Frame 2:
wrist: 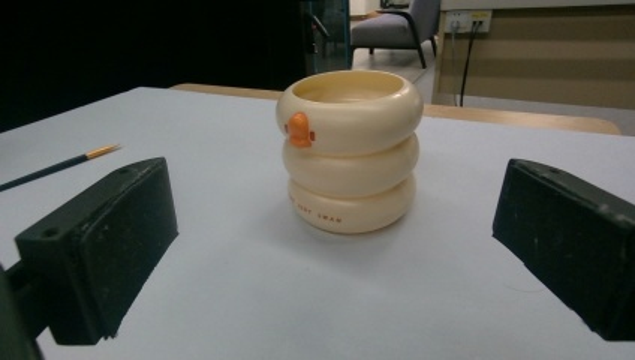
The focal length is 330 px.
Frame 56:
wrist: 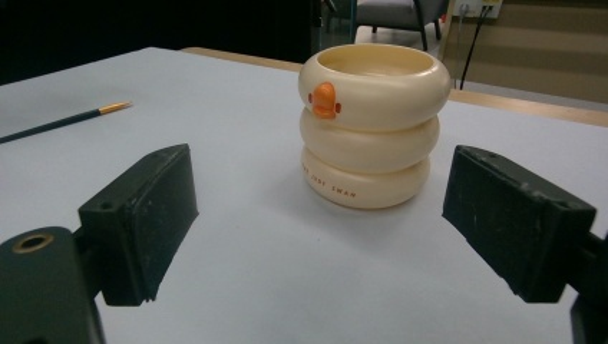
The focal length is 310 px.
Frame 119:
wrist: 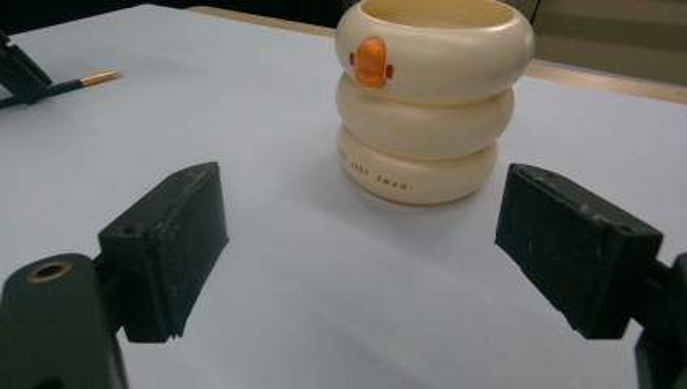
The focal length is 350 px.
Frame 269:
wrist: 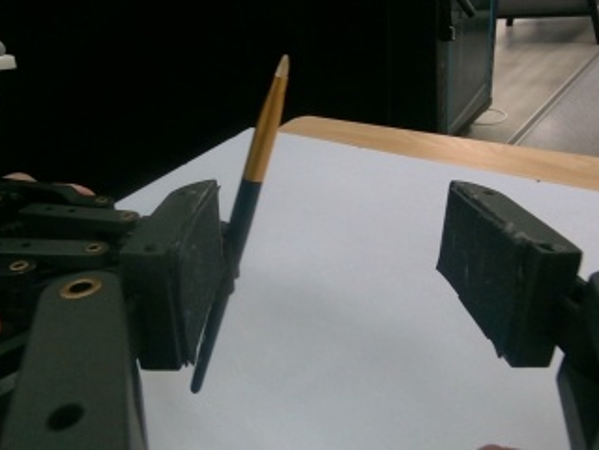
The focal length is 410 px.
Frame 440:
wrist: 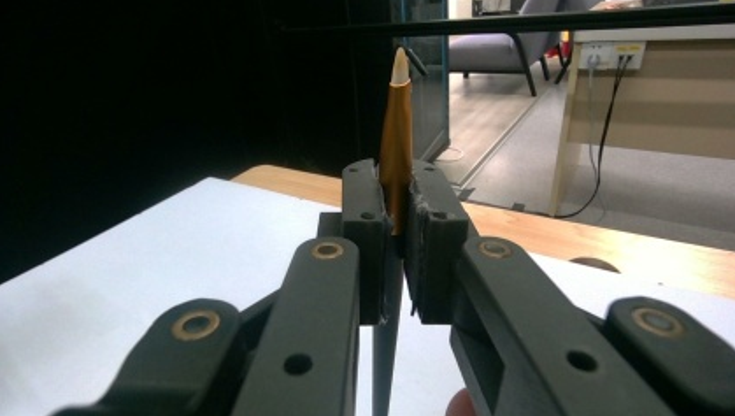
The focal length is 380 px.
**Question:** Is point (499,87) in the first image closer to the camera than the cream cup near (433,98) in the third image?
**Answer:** No

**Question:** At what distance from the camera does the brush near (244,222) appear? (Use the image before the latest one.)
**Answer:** Approximately 146 mm

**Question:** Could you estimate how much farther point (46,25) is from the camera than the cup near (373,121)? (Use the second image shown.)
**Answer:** Approximately 854 mm

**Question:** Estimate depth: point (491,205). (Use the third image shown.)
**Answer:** Approximately 214 mm

